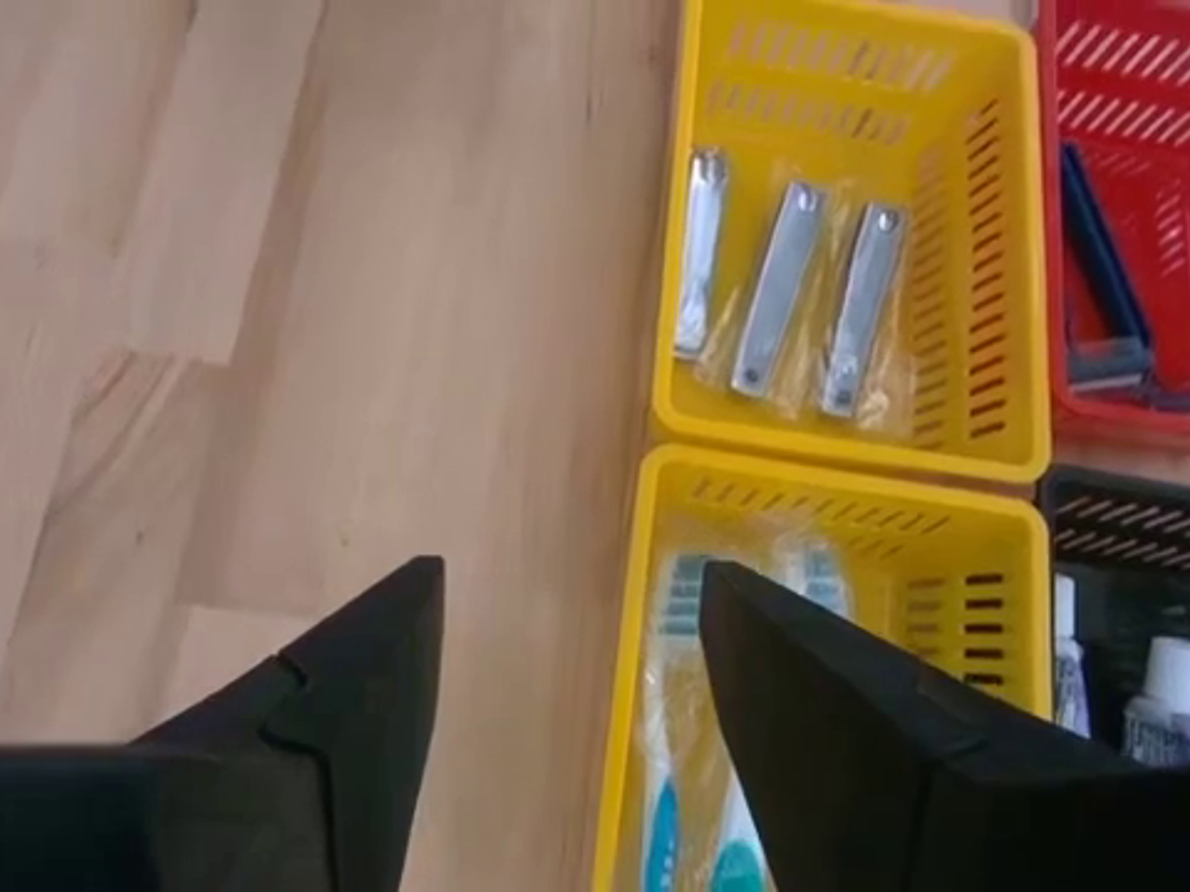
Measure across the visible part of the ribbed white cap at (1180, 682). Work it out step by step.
True size ≈ 2.1 cm
Edge pixels: (1180, 640), (1180, 712)
Apparent size = 712 − 640 = 72 px
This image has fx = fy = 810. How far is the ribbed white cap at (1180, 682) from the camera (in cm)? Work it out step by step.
Depth = focal length × true size / apparent size = 810 × 2.1 / 72 = 23.6 cm
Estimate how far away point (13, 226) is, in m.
0.28
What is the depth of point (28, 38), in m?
0.29
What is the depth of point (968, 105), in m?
0.28
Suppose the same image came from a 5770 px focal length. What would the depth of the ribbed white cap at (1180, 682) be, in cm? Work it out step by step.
Depth = focal length × true size / apparent size = 5770 × 2.1 / 72 = 168.3 cm
